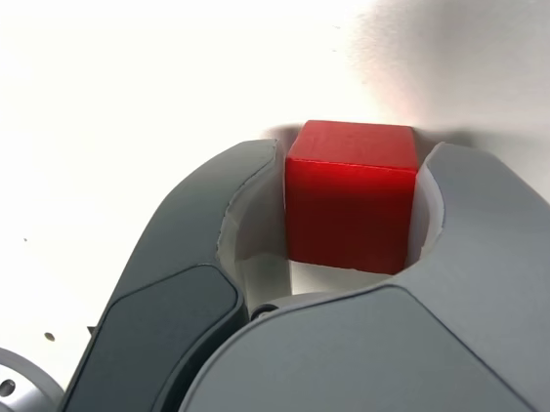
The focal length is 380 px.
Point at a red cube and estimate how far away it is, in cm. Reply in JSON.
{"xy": [352, 196], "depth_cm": 11.3}
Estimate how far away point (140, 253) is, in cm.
8.1
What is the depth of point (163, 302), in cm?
7.0
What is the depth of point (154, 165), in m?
0.181
